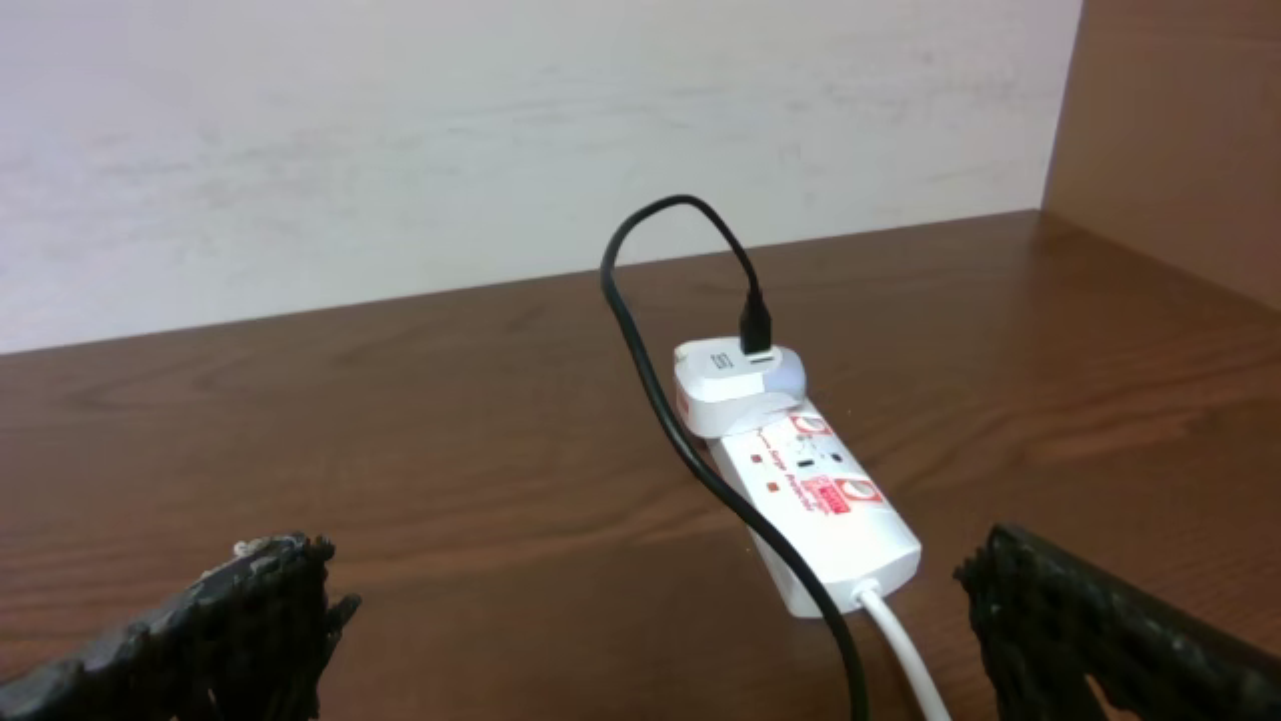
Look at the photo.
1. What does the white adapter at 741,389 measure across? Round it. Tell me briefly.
The white adapter at 741,389: about 4 cm.
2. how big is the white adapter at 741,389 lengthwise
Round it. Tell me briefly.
Best guess, 7 cm.
